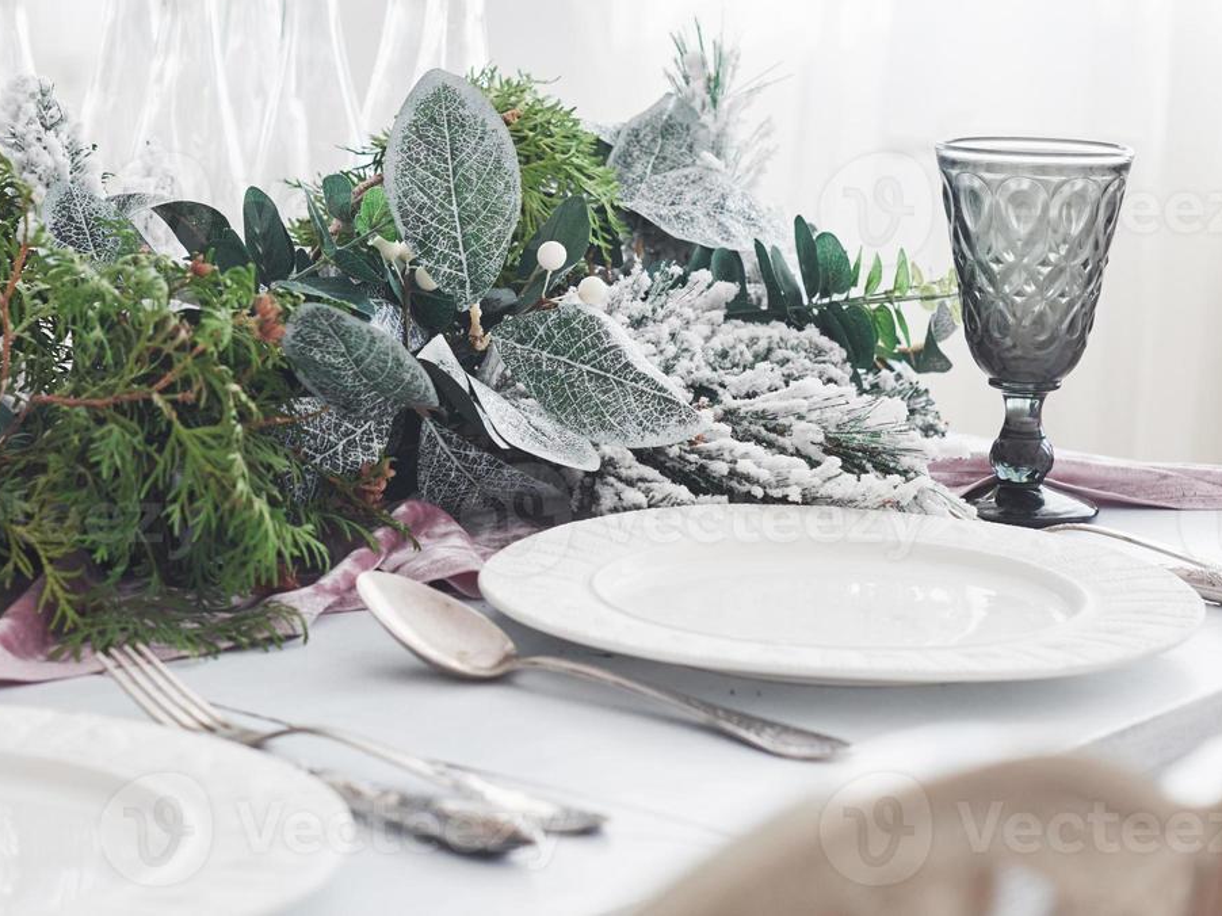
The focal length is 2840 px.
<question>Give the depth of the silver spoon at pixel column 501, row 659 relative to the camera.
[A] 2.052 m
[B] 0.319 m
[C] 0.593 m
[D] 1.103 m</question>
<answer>[D]</answer>
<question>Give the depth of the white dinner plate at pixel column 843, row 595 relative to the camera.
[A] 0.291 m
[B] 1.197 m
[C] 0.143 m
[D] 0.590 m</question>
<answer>[B]</answer>
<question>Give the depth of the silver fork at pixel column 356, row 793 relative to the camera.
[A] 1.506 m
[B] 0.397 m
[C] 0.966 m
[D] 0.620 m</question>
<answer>[C]</answer>
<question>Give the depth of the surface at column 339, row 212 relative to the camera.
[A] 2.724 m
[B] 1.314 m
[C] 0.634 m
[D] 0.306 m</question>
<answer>[B]</answer>
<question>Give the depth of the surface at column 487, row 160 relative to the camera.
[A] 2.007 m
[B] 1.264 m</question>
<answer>[B]</answer>
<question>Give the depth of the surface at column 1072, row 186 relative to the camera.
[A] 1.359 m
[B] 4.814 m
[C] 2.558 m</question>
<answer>[A]</answer>
